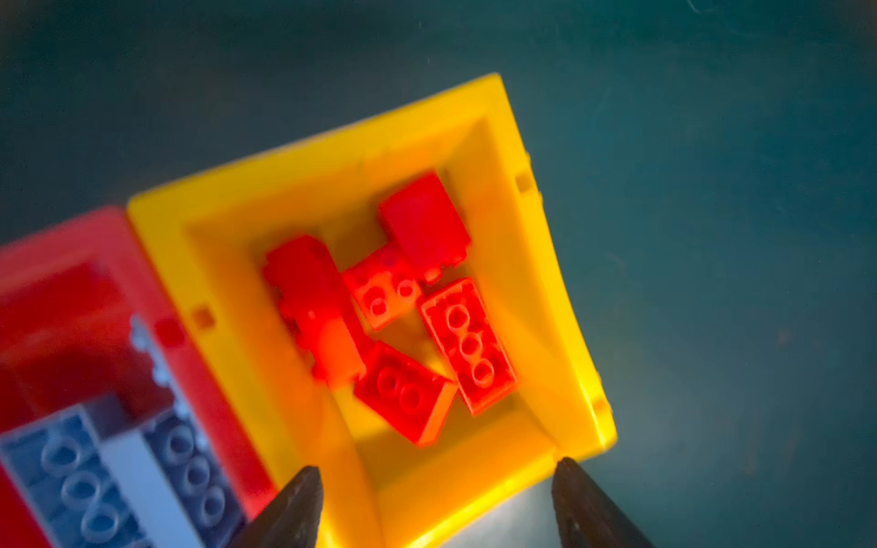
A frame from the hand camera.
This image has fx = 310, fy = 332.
Prompt: sideways move needed to align with the yellow bin at (555,284)?
Response: 5.0 cm to the right

Prompt: Determine the axial distance between the fingertips and the yellow bin at (555,284).
Response: 4.9 cm

Prompt: From the end effector's own viewpoint, up or down to point at the yellow bin at (555,284)?
Response: up

